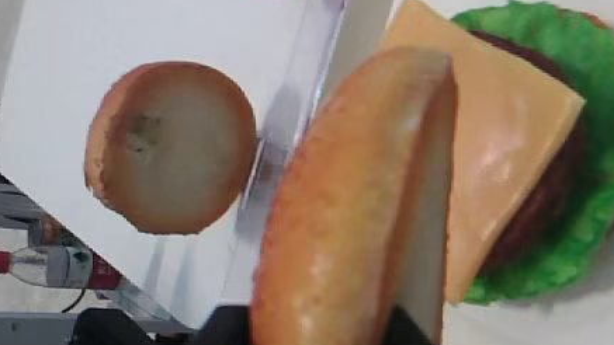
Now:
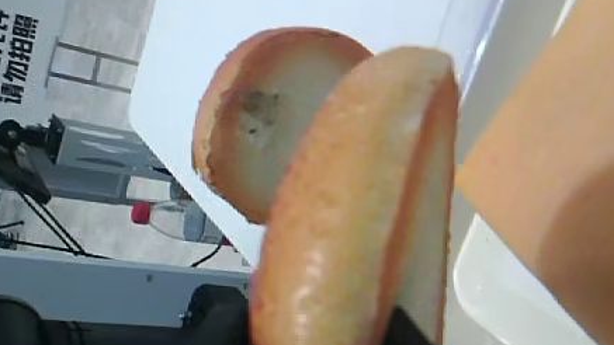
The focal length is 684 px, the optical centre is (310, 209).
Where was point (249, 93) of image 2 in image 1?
[134, 117]
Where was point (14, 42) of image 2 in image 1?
out of view
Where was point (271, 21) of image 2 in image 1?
[138, 61]
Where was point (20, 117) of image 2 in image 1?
out of view
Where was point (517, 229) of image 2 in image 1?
hidden
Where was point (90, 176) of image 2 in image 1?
out of view
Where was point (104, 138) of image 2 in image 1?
out of view
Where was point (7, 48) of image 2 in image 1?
out of view
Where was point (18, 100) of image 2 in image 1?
out of view
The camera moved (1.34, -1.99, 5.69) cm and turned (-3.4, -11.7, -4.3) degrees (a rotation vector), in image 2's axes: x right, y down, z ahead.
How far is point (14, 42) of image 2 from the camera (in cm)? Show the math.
Match in image 1: out of view, so can't triangulate
Depth by eye ≈ 286.7 cm
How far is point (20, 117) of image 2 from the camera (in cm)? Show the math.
Match in image 1: out of view, so can't triangulate
Depth by eye ≈ 294.8 cm
